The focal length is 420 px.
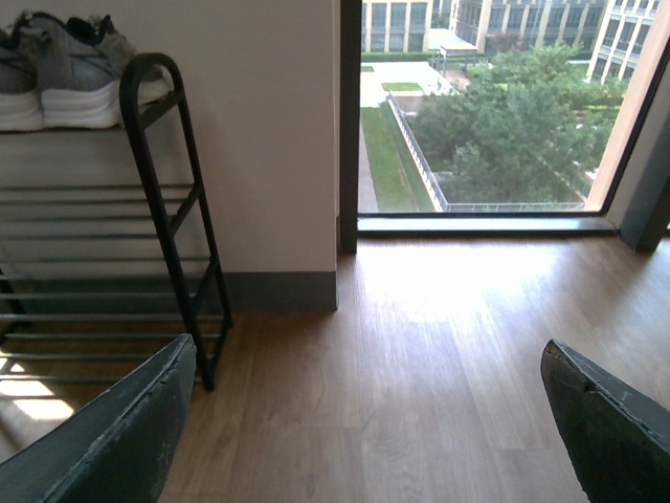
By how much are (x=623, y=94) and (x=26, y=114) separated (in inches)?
50.21

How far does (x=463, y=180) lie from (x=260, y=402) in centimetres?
81.7

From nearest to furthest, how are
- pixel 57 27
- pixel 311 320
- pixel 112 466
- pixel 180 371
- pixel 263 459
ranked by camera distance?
pixel 112 466 → pixel 180 371 → pixel 57 27 → pixel 263 459 → pixel 311 320

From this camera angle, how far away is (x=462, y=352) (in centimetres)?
86.5

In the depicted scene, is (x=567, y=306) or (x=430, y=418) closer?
(x=430, y=418)

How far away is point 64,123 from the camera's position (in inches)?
19.52

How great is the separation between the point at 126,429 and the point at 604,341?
1038 mm

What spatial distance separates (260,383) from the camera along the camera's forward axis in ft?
2.607

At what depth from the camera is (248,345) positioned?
0.871m

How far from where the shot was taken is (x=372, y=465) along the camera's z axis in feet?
2.180

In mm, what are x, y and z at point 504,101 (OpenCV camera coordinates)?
(432, -398, 1061)

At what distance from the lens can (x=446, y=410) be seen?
75.0cm

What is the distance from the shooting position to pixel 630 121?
1072 mm

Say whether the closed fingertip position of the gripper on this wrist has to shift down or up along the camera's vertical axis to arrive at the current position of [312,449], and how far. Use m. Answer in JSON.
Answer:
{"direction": "down", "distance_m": 0.296}

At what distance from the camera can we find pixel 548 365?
0.318ft

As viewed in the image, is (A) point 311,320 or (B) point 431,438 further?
(A) point 311,320

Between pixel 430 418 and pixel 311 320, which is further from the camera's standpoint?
pixel 311 320

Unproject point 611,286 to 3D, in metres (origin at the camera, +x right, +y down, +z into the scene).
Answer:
(0.702, 0.076, 1.049)

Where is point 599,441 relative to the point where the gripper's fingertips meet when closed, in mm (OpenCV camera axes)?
(43, 13, -21)

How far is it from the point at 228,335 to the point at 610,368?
0.786 meters

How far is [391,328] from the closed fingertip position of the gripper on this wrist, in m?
0.840

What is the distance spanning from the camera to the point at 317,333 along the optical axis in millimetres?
906

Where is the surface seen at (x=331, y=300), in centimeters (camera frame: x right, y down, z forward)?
(-0.9, 9.5, 91.0)

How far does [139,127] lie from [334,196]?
1.254ft

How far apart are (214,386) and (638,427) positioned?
0.789 m

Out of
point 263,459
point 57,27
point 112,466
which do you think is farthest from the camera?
point 263,459

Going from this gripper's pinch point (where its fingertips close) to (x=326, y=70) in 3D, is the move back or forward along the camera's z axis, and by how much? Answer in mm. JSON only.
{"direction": "forward", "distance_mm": 567}
